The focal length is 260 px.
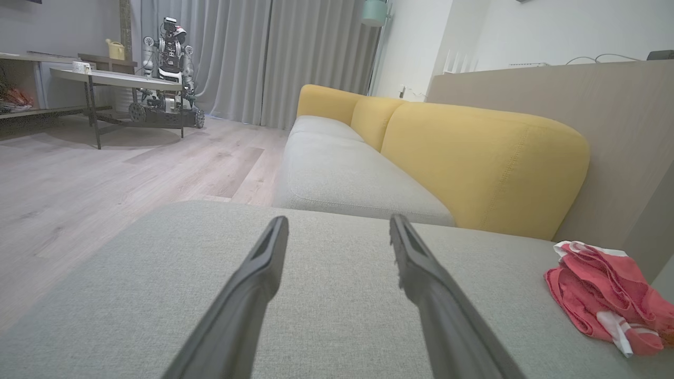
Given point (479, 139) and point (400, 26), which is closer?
point (479, 139)

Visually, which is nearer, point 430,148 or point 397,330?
point 397,330

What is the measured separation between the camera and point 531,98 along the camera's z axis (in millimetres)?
1011

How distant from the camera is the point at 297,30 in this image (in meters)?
3.343

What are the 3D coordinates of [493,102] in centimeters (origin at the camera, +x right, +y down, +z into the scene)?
(75.1, -47.4, 121.6)

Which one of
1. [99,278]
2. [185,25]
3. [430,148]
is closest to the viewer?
[99,278]

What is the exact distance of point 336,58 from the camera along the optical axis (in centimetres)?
352.6

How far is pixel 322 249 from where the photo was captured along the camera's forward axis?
411 millimetres

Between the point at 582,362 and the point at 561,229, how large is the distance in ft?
2.256

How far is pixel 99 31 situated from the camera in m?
2.350

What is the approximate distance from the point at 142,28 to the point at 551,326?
13.662ft

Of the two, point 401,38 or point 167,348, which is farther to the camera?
point 401,38

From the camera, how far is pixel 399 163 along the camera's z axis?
1440 millimetres

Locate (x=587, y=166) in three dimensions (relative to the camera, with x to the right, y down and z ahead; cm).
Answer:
(76.5, -10.7, 75.4)

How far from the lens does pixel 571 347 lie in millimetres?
316

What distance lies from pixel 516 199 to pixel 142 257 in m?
0.899

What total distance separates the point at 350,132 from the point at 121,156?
159.6cm

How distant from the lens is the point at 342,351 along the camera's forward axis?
0.260 m

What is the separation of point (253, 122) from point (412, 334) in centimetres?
388.7

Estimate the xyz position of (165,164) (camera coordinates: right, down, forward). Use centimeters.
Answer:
(-110.2, -23.4, 163.1)

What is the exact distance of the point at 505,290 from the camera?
0.395m

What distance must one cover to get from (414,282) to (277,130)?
3.778 metres

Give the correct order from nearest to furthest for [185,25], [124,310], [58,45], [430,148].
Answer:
[124,310] → [430,148] → [58,45] → [185,25]
